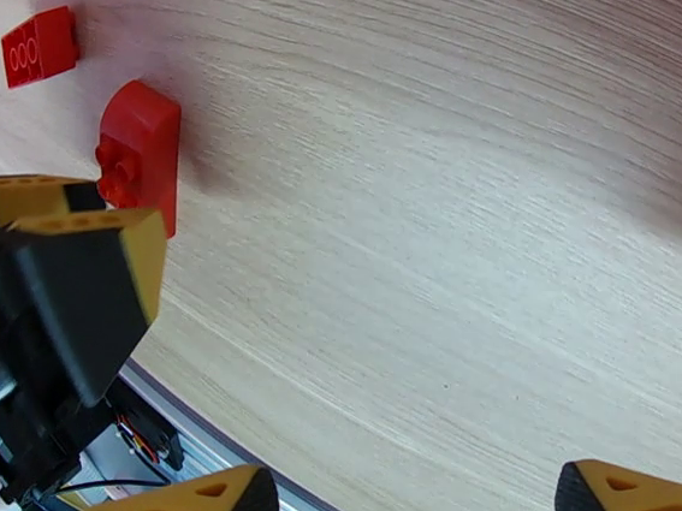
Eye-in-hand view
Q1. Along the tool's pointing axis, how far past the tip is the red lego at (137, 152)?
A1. 10.2 cm

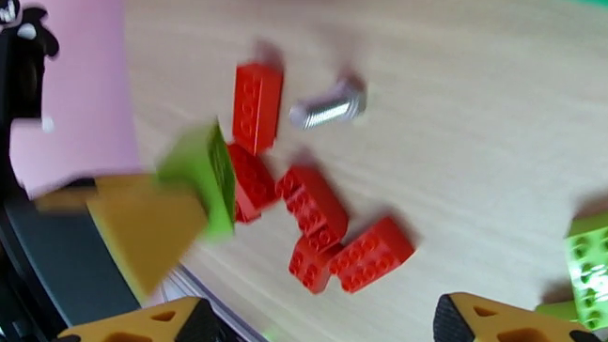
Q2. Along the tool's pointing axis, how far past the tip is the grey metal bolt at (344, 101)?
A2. 16.0 cm

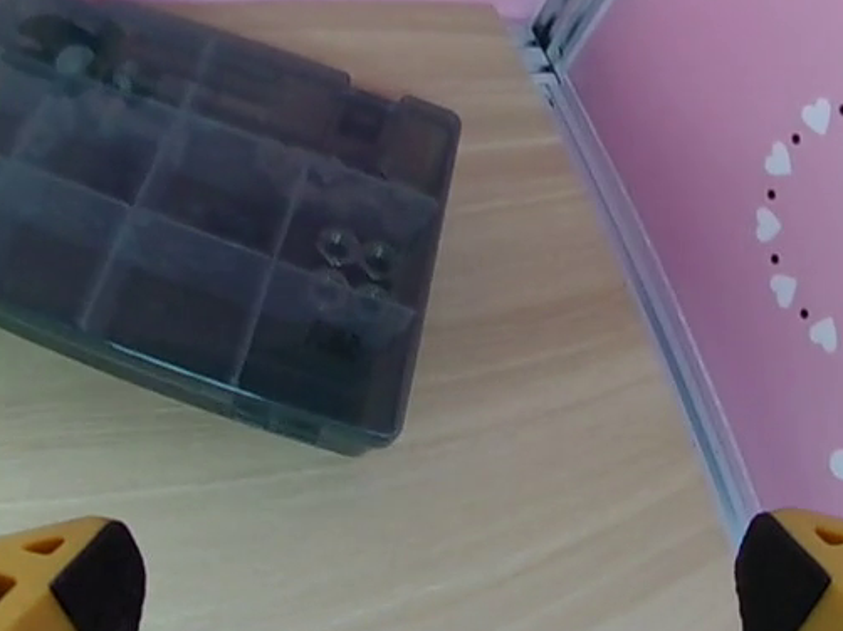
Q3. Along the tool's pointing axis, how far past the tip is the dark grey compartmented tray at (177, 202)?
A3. 23.0 cm

